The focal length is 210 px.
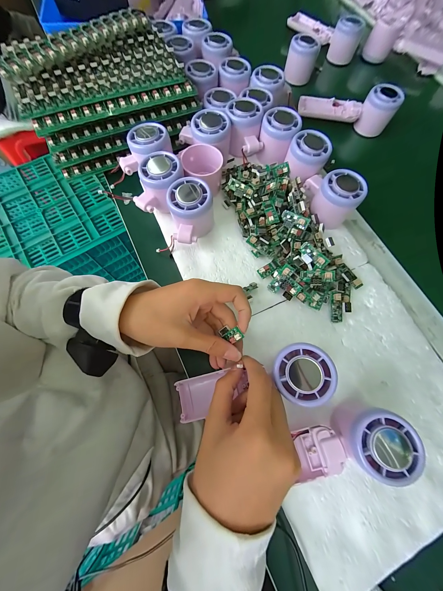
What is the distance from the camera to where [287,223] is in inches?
11.01

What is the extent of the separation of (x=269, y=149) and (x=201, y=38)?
27.4cm

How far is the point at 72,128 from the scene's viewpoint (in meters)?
0.284

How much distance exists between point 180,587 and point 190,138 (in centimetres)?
46.5

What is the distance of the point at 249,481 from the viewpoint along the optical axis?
15.0cm

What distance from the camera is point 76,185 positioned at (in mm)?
738

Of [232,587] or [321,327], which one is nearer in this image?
[232,587]

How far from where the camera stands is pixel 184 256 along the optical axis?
294mm

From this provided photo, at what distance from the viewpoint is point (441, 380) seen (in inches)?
9.97

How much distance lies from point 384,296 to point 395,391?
0.383 ft

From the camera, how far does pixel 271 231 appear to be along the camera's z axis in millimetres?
284

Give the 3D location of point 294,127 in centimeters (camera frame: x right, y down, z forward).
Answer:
(10.2, -23.4, 29.7)

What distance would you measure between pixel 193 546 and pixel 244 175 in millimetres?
378

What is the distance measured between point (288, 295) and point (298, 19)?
64.5 centimetres

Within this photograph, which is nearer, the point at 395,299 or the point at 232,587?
the point at 232,587

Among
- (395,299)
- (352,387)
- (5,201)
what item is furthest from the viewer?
(5,201)

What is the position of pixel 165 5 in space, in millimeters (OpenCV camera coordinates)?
(-114, -593, 435)

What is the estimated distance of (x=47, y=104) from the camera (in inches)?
10.77

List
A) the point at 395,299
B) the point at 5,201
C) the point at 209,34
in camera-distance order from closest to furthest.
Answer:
the point at 395,299, the point at 209,34, the point at 5,201

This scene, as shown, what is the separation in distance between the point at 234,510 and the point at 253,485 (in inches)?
0.86

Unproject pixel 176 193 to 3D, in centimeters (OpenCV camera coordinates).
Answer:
(-5.5, -12.4, 25.8)

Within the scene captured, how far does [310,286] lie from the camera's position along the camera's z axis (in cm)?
27.0

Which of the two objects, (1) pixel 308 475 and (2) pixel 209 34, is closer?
(1) pixel 308 475
